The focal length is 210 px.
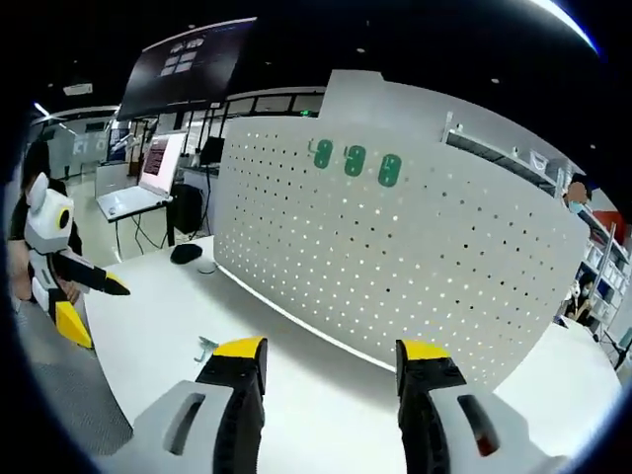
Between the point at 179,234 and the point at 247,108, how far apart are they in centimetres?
337.8

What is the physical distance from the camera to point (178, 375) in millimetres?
198

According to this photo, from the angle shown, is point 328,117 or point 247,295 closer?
point 247,295

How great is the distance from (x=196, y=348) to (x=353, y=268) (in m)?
0.292

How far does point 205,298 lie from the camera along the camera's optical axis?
37.5 cm

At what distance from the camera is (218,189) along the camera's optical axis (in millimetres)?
430

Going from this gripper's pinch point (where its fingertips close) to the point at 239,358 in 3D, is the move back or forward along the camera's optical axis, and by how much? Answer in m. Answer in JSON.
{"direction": "back", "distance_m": 0.051}

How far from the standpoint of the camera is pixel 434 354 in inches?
3.07

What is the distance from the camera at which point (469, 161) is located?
203 mm

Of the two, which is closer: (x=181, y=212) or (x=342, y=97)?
(x=181, y=212)

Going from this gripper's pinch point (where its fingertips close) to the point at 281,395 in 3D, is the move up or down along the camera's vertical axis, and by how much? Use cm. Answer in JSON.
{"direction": "down", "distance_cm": 16.5}

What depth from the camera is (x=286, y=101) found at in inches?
131.87

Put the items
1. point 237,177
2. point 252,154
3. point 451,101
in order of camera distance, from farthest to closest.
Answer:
point 451,101 > point 237,177 > point 252,154

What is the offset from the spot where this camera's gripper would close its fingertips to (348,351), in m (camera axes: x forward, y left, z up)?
(0.224, -0.025, -0.147)

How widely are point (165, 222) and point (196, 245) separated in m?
2.574

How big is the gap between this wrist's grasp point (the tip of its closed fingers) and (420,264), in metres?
0.179

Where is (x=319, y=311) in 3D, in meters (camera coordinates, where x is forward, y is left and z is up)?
(0.361, 0.016, -0.124)

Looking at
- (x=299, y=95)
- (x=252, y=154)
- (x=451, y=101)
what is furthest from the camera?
(x=299, y=95)

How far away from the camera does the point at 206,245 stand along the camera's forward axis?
0.580 meters

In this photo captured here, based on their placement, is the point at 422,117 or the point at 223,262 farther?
the point at 422,117

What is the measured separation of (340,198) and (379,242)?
0.084 metres

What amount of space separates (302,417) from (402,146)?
38.7cm

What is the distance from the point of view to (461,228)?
0.227m

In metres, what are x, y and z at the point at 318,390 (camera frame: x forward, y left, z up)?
(0.258, 0.015, -0.224)

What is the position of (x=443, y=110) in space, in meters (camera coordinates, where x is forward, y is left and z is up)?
(2.025, -1.517, 1.743)

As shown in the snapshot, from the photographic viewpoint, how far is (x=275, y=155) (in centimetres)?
33.4

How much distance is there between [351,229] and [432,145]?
16.4 cm
